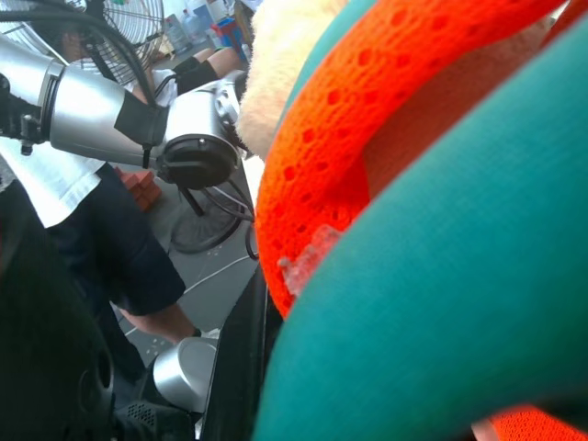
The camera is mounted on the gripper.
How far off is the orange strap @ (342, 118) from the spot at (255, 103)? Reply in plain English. The distance separating the spot at (255, 103) and the orange strap @ (342, 118) is roughly 2.8 cm.
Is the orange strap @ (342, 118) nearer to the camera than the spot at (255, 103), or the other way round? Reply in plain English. Between the spot at (255, 103) and the orange strap @ (342, 118), the one closer to the camera is the orange strap @ (342, 118).
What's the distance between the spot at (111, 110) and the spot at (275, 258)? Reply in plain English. Straight-line distance, the spot at (111, 110) to the spot at (275, 258): 27.0 cm.
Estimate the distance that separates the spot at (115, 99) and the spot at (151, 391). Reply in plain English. The spot at (151, 391) lies at a distance from the spot at (115, 99) of about 30.5 cm.
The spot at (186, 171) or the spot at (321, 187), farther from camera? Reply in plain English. Of the pair the spot at (186, 171) and the spot at (321, 187), the one farther out is the spot at (186, 171).
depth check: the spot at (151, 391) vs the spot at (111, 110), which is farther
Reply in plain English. Measured from the camera, the farther of the spot at (151, 391) and the spot at (111, 110) is the spot at (151, 391).
